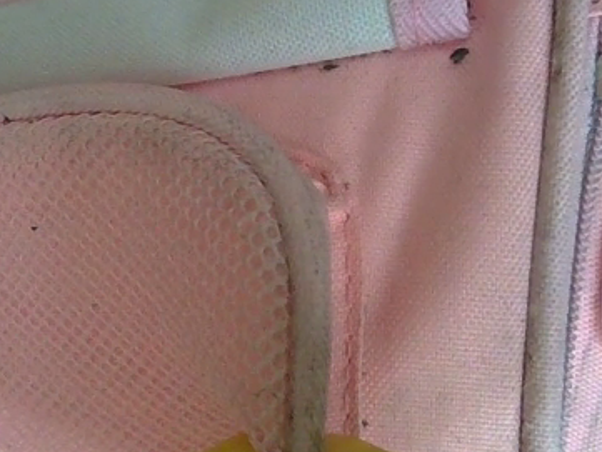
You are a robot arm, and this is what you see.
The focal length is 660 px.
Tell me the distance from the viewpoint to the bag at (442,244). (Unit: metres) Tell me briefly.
The bag at (442,244) is at a depth of 0.12 m.
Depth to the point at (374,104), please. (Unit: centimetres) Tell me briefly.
The distance between the lens and the point at (374,104) is 12 cm.
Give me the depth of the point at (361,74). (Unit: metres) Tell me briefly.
Looking through the camera, the point at (361,74) is about 0.12 m away.
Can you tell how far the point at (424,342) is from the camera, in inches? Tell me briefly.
Along the camera's viewing axis, the point at (424,342) is 5 in out.
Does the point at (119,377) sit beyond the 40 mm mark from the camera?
Yes
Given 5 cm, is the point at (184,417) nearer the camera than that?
No
